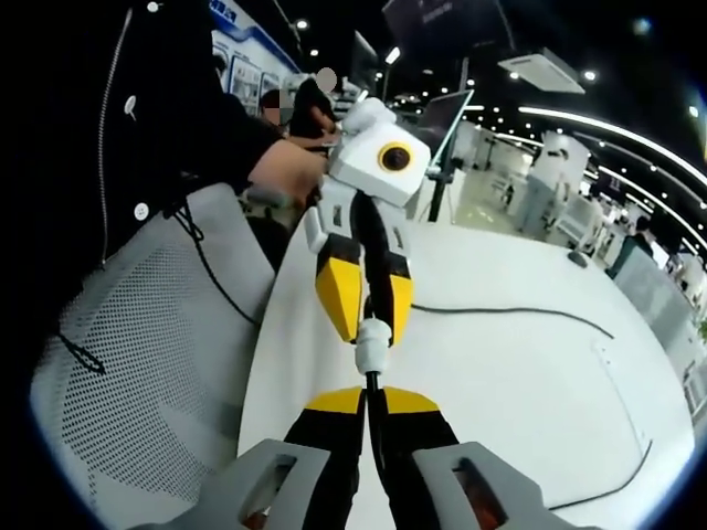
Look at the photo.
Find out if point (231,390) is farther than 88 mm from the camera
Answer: yes
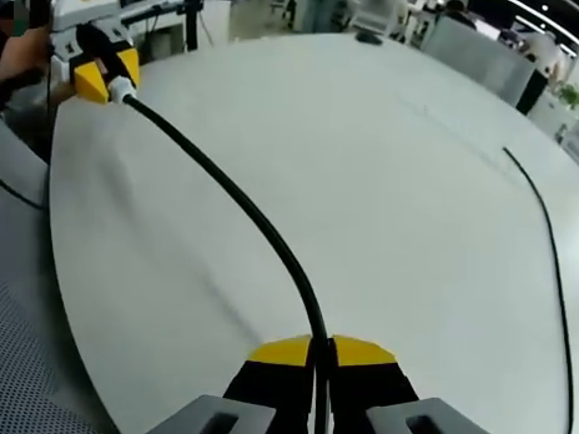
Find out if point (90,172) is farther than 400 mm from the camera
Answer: no
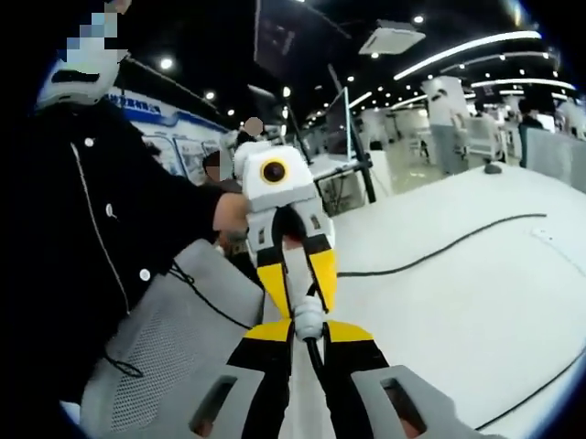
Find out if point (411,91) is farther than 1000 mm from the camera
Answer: yes
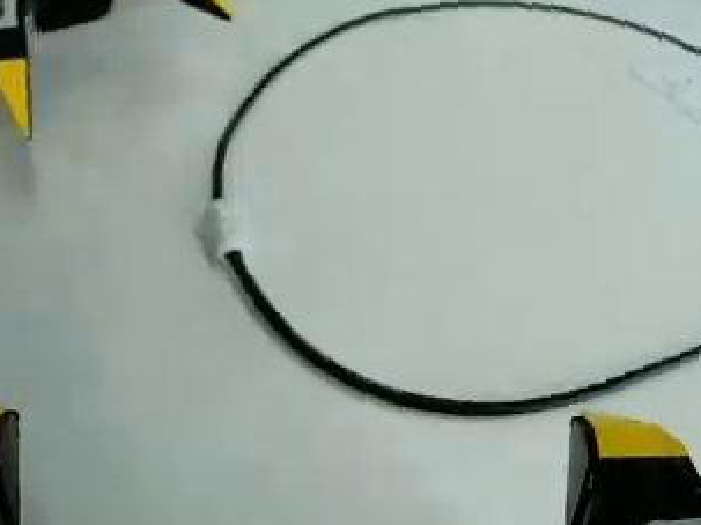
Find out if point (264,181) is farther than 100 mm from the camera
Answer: yes
